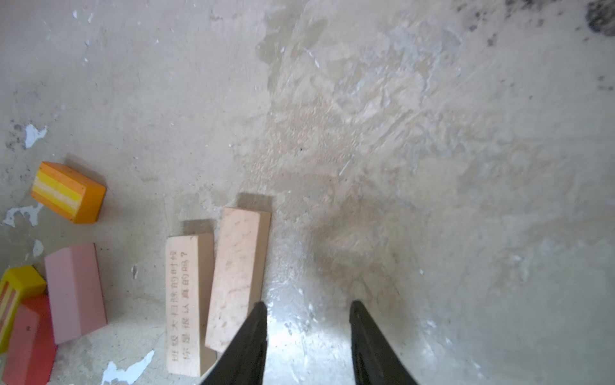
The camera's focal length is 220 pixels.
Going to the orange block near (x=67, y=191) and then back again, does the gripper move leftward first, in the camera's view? yes
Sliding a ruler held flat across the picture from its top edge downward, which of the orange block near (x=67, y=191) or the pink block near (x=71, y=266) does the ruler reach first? the orange block
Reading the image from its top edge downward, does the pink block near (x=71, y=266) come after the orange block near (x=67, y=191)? yes
